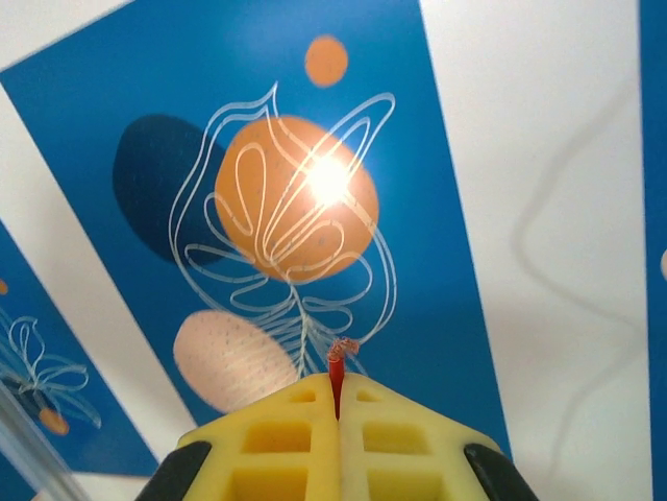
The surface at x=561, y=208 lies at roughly 12 inches from the camera.
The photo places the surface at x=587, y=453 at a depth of 16 inches.
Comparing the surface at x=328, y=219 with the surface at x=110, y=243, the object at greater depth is the surface at x=110, y=243.
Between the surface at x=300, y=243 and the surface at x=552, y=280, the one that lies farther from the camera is the surface at x=300, y=243.
